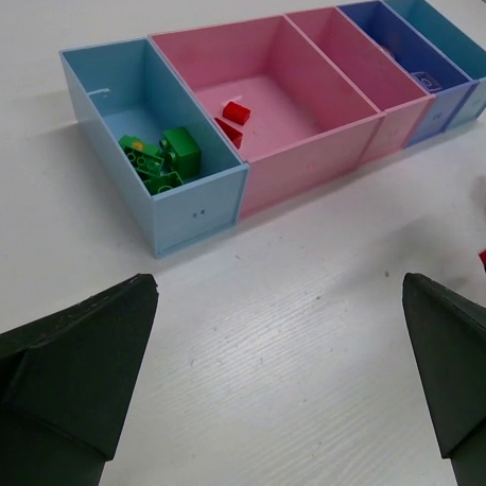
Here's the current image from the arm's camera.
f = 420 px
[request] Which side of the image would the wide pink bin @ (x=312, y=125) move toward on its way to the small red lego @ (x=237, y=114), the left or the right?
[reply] left
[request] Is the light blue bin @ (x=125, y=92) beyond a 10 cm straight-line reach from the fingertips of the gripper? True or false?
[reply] True.
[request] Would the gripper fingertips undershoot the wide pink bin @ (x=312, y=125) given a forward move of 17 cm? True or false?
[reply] True.
